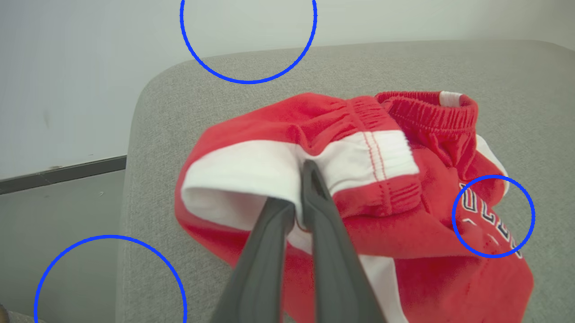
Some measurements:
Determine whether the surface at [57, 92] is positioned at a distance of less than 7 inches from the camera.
No.
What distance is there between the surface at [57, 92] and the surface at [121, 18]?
Roughly 7.8 inches.
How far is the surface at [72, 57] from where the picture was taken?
Roughly 13.5 inches.
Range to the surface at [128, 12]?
Roughly 12.5 inches.
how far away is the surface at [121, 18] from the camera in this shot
Roughly 12.7 inches.
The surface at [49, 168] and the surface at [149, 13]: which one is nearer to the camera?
The surface at [149, 13].
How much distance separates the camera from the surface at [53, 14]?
Roughly 11.4 inches.
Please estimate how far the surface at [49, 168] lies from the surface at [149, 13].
Roughly 17.8 inches.
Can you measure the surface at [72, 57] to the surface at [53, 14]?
Roughly 2.7 inches.
